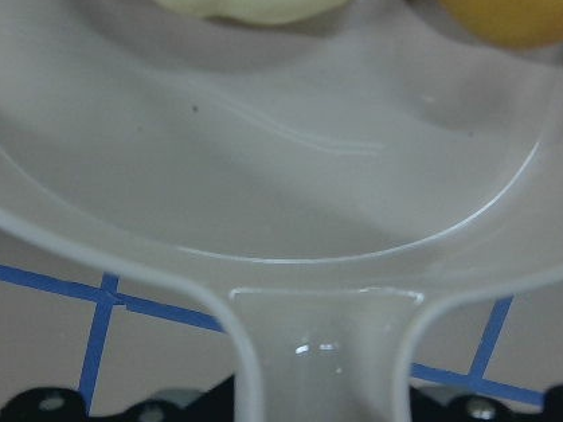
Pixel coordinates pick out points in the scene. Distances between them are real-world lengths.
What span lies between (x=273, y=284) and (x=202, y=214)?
2.01 inches

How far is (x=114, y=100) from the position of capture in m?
0.184

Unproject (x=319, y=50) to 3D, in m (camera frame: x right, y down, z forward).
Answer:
(0.012, -0.050, 0.197)

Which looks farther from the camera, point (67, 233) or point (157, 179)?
point (157, 179)

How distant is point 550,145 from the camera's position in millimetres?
194

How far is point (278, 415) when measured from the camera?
0.109 metres

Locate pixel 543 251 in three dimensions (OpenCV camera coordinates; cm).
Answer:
(6.6, 1.0, 16.1)

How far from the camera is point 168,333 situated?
380mm

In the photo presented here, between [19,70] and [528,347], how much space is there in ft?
1.119

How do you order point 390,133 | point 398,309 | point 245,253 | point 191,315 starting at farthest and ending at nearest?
1. point 191,315
2. point 390,133
3. point 245,253
4. point 398,309

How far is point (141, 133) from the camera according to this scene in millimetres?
184

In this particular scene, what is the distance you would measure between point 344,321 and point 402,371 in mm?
14

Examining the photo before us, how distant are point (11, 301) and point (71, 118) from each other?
22.8cm

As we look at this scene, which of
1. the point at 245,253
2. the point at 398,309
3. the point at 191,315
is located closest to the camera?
the point at 398,309

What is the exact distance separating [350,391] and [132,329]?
0.947ft

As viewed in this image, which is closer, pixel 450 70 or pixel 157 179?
pixel 157 179

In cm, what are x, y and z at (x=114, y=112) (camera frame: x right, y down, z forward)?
(-4.9, -2.9, 18.3)

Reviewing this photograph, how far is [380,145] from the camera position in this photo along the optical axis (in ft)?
0.640

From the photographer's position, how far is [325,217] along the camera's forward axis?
18.4cm

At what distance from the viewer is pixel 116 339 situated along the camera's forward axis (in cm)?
37.9

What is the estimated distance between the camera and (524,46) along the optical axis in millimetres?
195

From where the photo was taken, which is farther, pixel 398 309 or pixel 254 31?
pixel 254 31

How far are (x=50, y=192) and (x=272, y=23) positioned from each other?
0.080 meters
